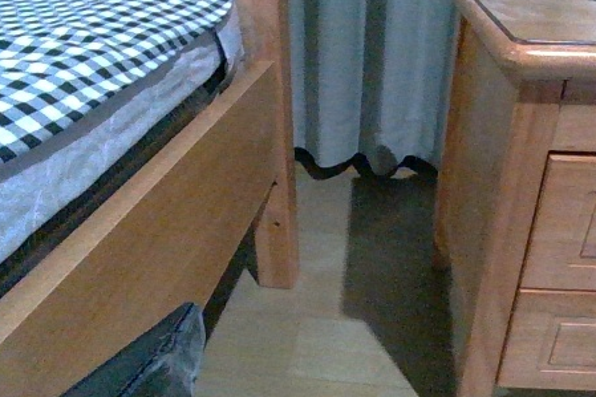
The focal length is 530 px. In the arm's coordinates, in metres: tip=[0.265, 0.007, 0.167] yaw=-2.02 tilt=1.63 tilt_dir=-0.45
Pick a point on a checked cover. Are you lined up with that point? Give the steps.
Checked cover: at (36, 51)
Spot straight below the gripper: below the picture
Error right in the picture ≈ -0.224 m
Error up in the picture ≈ 0.276 m
Picture right, in the arm's axes = (cos(yaw), sin(yaw)) = (cos(-2.02), sin(-2.02)) = (-0.434, -0.901)
Picture up, in the arm's axes = (-sin(yaw), cos(yaw)) = (0.901, -0.434)
Move = error right * picture right + error up * picture up = -0.224 * (-0.434, -0.901) + 0.276 * (0.901, -0.434) = (0.346, 0.082) m
New position = tip + move = (0.265, 0.007) + (0.346, 0.082) = (0.611, 0.089) m
Length of the move = sqrt(0.346^2 + 0.082^2) = 0.356 m
Lined up (within 0.02 m)? 0.356 >= 0.02, so no
